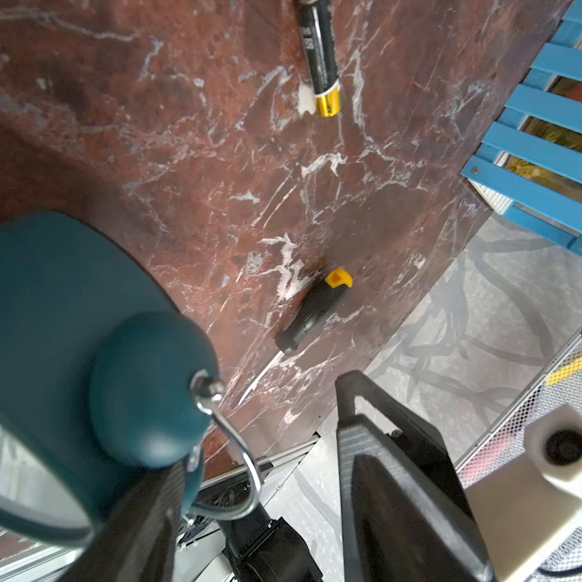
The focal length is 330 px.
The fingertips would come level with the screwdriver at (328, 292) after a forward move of 0.19 meters.
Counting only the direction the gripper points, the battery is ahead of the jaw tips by 0.10 meters.
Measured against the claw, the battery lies right.
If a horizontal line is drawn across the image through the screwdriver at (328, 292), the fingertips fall below it.
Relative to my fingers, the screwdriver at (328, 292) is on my right.
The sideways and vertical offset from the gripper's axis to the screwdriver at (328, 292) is 0.05 meters to the right and 0.04 meters down.
